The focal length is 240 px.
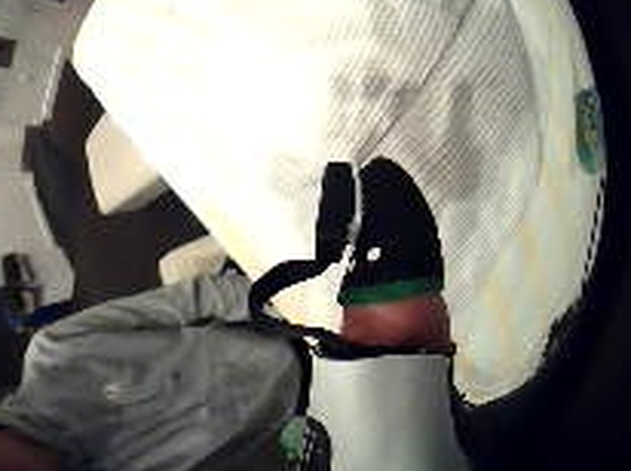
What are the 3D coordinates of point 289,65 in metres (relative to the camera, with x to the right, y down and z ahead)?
(-0.010, -0.146, 0.178)

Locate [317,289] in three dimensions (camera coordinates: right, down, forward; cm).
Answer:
(0.4, 5.5, 26.3)

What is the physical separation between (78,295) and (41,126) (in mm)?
2123

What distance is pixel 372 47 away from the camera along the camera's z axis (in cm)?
15.5

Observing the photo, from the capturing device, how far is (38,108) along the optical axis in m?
1.06

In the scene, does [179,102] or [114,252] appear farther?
[114,252]

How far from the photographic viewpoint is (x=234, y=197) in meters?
0.26

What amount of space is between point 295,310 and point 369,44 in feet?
0.87

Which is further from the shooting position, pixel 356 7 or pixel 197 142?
pixel 197 142

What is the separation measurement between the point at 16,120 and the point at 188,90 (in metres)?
3.11

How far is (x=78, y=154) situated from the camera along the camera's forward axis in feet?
3.95

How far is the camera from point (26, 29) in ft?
1.31

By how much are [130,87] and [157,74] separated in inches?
3.10

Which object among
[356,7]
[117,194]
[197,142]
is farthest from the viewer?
[117,194]

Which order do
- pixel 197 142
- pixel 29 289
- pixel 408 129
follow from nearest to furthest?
pixel 408 129
pixel 197 142
pixel 29 289

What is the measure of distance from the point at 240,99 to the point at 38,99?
3.09 metres

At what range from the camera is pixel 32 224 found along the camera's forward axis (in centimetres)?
135.5

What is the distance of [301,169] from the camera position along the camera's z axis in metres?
0.23

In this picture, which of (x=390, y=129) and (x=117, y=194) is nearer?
(x=390, y=129)

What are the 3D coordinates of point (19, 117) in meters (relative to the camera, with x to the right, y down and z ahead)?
(-3.023, -1.113, 0.911)

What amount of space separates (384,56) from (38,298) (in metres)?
2.95

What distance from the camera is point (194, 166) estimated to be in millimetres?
263

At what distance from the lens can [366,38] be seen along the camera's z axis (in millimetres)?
150
